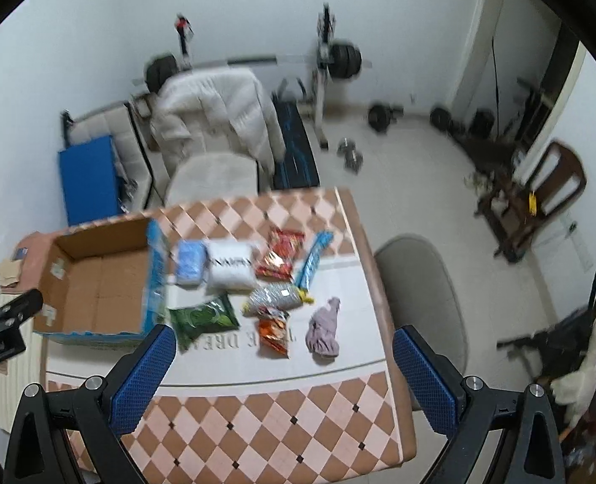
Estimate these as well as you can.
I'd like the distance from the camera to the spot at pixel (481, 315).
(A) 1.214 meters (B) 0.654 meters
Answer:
(A)
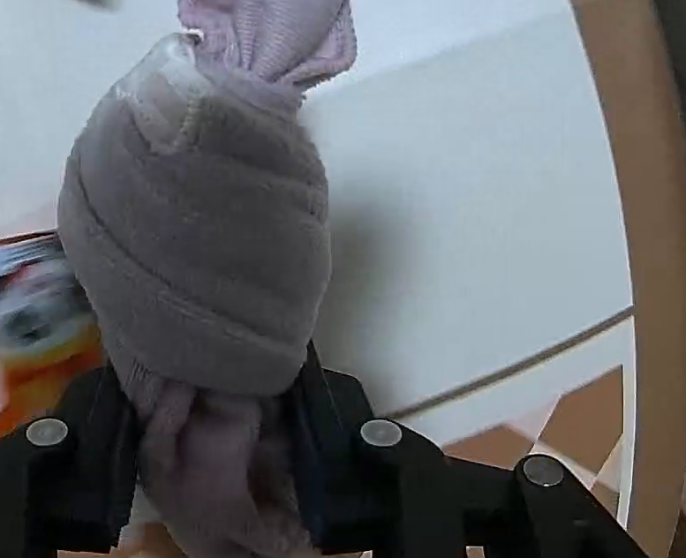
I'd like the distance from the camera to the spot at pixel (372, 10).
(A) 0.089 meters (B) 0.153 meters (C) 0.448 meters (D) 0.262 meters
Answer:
(B)
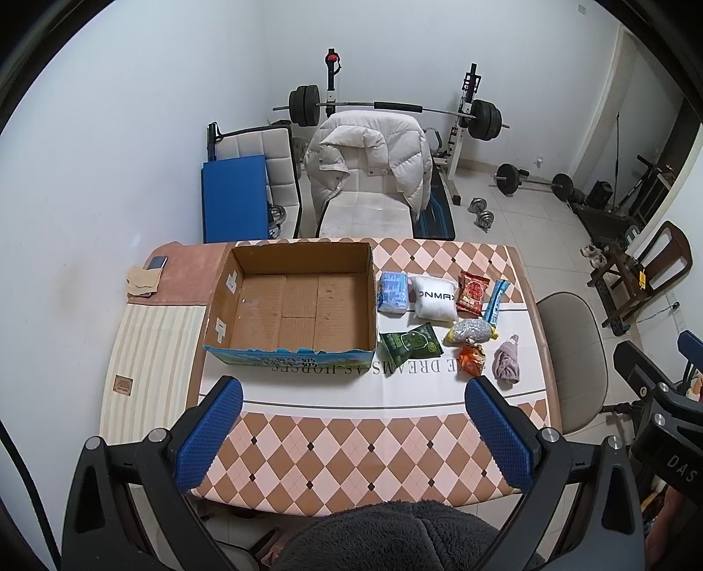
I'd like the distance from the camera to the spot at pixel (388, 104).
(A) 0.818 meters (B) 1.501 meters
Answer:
(B)
